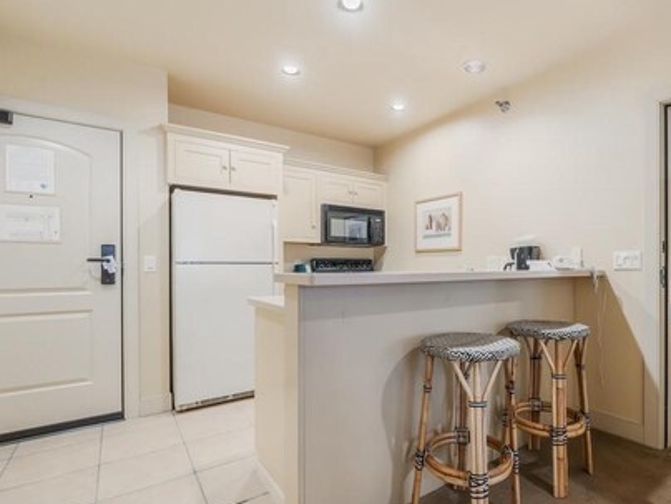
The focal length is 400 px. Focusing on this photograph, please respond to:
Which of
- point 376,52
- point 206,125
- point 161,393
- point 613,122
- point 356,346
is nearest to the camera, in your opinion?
point 356,346

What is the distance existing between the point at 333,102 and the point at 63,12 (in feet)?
5.82

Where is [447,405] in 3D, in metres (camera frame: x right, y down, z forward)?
(0.53, 0.71, 1.73)

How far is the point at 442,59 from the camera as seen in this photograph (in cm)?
272

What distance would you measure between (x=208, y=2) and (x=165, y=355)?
2345 millimetres

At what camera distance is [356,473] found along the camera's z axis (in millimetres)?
1528

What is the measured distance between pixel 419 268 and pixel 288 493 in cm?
286

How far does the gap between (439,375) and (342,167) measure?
3.36 metres

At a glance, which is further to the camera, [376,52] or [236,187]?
[236,187]

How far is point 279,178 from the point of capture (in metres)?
3.65

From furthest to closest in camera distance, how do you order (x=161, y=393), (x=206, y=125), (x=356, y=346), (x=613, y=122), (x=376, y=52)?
(x=206, y=125)
(x=161, y=393)
(x=376, y=52)
(x=613, y=122)
(x=356, y=346)

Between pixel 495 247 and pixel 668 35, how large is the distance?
1737 mm

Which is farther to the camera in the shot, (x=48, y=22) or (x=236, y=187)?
(x=236, y=187)

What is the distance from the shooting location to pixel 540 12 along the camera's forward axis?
2120mm

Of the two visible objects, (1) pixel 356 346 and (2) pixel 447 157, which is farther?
(2) pixel 447 157

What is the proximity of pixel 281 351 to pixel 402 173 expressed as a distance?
3096 mm

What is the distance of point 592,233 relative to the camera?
2333 mm

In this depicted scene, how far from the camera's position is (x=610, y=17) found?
2.08 metres

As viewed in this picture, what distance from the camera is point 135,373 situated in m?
3.12

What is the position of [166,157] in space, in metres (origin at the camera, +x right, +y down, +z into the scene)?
(-1.19, -0.69, 3.28)

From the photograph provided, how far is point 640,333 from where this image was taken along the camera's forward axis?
2044 millimetres

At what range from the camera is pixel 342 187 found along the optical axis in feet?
14.3

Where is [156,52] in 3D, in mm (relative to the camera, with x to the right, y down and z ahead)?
(-1129, -1316, 2990)
